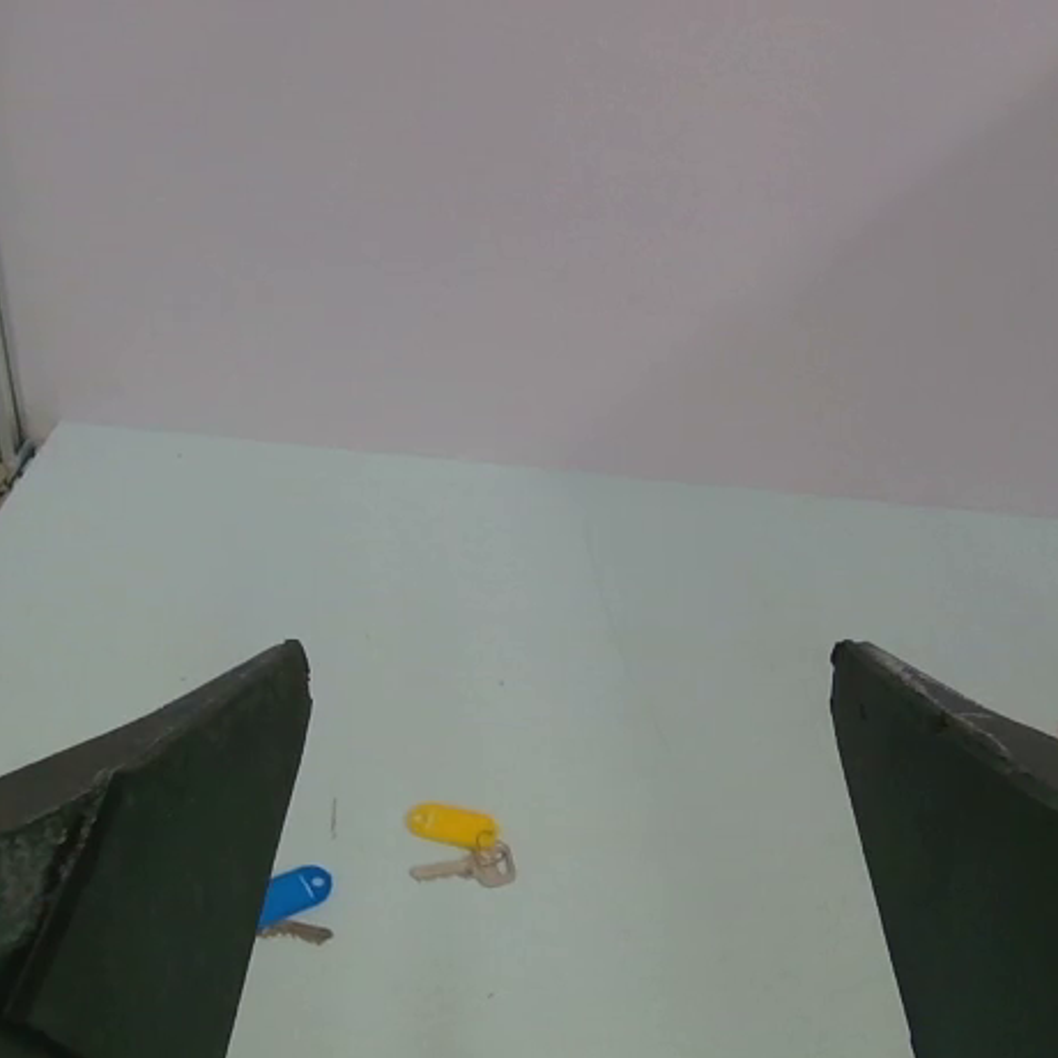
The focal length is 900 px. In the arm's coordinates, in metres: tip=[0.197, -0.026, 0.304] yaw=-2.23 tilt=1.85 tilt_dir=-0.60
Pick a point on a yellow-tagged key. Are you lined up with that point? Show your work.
Yellow-tagged key: at (454, 826)
Going straight down, the gripper lands: below the image
Error right in the image ≈ -0.009 m
Error up in the image ≈ 0.199 m
Image right, in the arm's axes = (cos(yaw), sin(yaw)) = (cos(-2.23), sin(-2.23)) = (-0.612, -0.790)
Image up, in the arm's axes = (-sin(yaw), cos(yaw)) = (0.790, -0.612)
Move = error right × image right + error up × image up = -0.009 × (-0.612, -0.790) + 0.199 × (0.790, -0.612) = (0.163, -0.115) m
Goal = tip + move = (0.197, -0.026) + (0.163, -0.115) = (0.360, -0.141) m
Length of the move = √(0.163² + (-0.115)²) = 0.199 m
Lined up (within 0.02 m)? 0.199 ≥ 0.02, so no
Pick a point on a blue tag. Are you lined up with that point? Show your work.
Blue tag: at (304, 886)
Going straight down, the gripper lands: below the image
Error right in the image ≈ -0.077 m
Error up in the image ≈ 0.154 m
Image right, in the arm's axes = (cos(yaw), sin(yaw)) = (cos(-2.23), sin(-2.23)) = (-0.612, -0.790)
Image up, in the arm's axes = (-sin(yaw), cos(yaw)) = (0.790, -0.612)
Move = error right × image right + error up × image up = -0.077 × (-0.612, -0.790) + 0.154 × (0.790, -0.612) = (0.169, -0.033) m
Goal = tip + move = (0.197, -0.026) + (0.169, -0.033) = (0.366, -0.059) m
Length of the move = √(0.169² + (-0.033)²) = 0.172 m
Lined up (within 0.02 m)? 0.172 ≥ 0.02, so no
